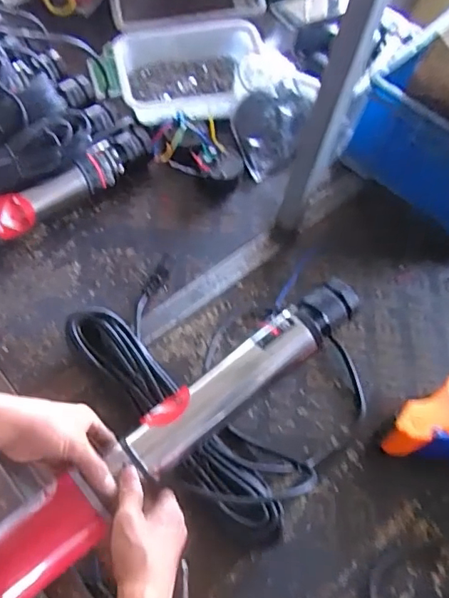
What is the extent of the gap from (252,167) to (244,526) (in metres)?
0.554

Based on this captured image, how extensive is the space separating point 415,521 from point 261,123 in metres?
0.628

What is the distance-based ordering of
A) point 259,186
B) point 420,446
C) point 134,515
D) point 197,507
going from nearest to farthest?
point 134,515, point 197,507, point 420,446, point 259,186

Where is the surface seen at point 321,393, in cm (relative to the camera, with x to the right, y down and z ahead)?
(12.1, 12.8, 66.6)

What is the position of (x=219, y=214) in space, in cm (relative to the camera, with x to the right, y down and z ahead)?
(-1.6, -12.6, 79.5)

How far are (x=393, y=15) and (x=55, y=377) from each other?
0.905 metres

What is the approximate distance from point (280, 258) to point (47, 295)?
344mm

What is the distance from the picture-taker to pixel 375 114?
2.601 feet

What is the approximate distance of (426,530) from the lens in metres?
0.592

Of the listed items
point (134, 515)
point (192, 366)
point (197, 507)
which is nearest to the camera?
point (134, 515)

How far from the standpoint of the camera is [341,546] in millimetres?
563

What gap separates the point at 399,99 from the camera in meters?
0.763

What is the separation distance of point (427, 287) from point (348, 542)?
386 millimetres

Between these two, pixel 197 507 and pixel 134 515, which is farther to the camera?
pixel 197 507

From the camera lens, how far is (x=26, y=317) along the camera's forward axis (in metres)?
0.644

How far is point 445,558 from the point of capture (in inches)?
22.65

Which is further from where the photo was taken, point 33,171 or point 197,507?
point 33,171

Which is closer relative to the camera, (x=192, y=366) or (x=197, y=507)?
(x=197, y=507)

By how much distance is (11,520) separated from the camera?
1.503 ft

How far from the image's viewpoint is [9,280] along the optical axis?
26.43 inches

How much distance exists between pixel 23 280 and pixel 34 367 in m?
0.138

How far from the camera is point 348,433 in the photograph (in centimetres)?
63.5

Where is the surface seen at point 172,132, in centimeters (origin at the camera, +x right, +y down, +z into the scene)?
(-9.2, -26.2, 81.9)
